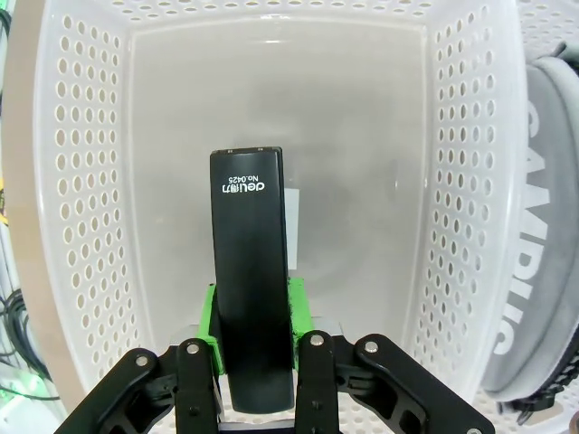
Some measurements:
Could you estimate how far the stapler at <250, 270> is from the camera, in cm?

12.5cm

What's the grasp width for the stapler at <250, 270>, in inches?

1.1in

